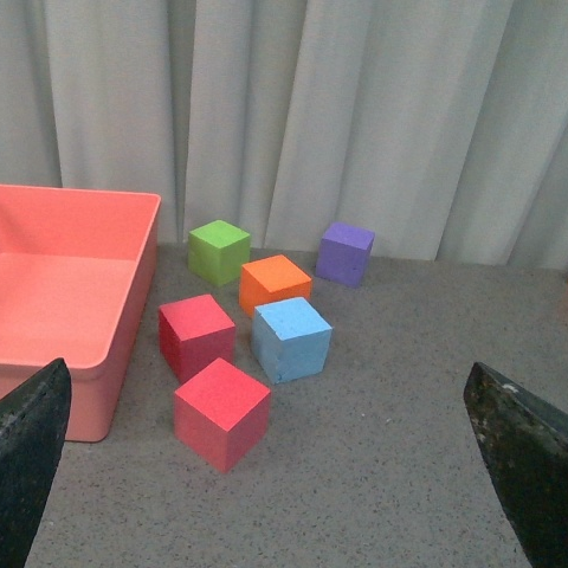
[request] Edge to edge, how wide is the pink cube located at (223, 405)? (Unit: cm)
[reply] 8.3 centimetres
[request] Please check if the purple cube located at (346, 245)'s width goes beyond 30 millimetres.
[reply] yes
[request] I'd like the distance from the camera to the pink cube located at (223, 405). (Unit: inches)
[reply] 15.2 inches
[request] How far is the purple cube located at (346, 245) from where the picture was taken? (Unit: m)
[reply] 0.630 metres
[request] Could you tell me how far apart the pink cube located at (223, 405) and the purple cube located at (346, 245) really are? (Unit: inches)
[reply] 13.1 inches
